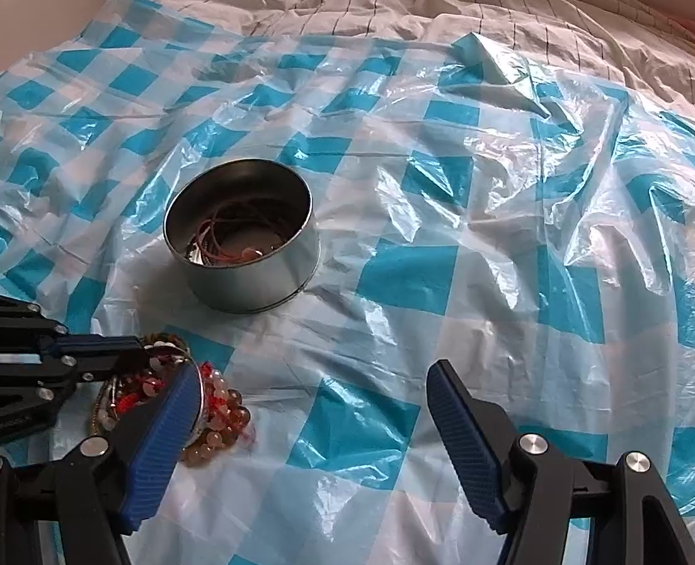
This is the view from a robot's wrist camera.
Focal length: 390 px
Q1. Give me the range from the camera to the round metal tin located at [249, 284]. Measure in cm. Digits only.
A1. 22.1

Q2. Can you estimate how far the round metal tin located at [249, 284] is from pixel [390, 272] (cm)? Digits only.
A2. 8.9

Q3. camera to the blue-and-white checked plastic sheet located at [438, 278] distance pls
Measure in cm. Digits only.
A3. 23.8

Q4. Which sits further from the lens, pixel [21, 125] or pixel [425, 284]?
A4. pixel [21, 125]

